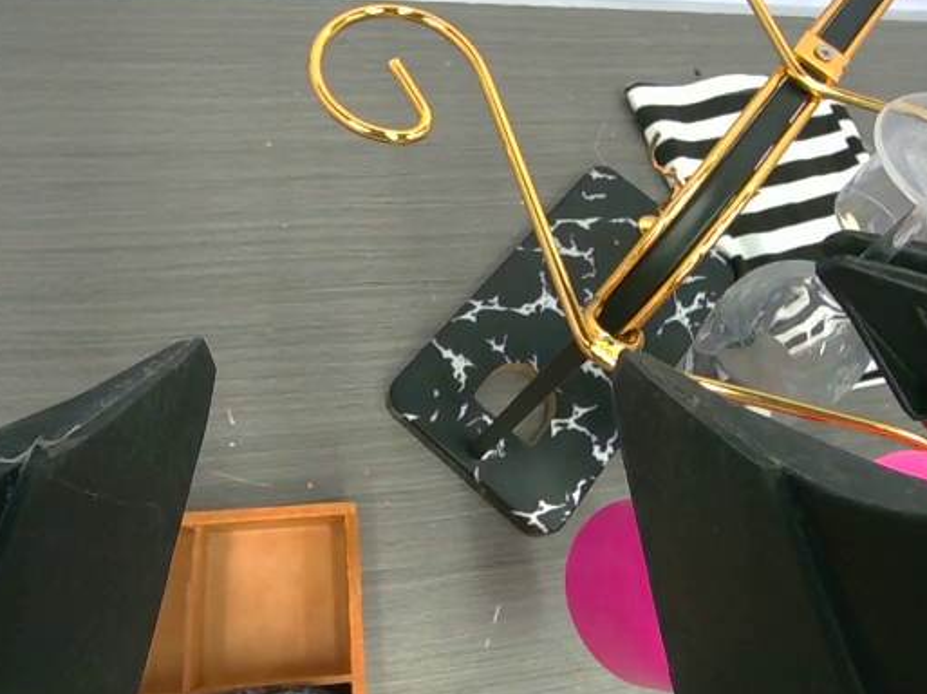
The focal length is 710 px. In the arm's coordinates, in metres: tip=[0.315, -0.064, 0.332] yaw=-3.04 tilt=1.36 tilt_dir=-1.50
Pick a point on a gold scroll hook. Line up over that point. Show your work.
Gold scroll hook: pixel (595, 340)
Spot straight below the gripper: (347, 535)
Offset right in the image ≈ 0.053 m
Offset up in the image ≈ 0.020 m
Image right, in the arm's axes = (cos(yaw), sin(yaw)) = (cos(-3.04), sin(-3.04)) = (-0.995, -0.101)
Image up, in the arm's axes = (-sin(yaw), cos(yaw)) = (0.101, -0.995)
Move = offset right × image right + offset up × image up = 0.053 × (-0.995, -0.101) + 0.020 × (0.101, -0.995) = (-0.051, -0.025) m
Target = tip + move = (0.315, -0.064) + (-0.051, -0.025) = (0.264, -0.089) m
Length of the move = √((-0.051)² + (-0.025)²) = 0.057 m
Lined up before the move (within 0.02 m)? 0.057 ≥ 0.02, so no
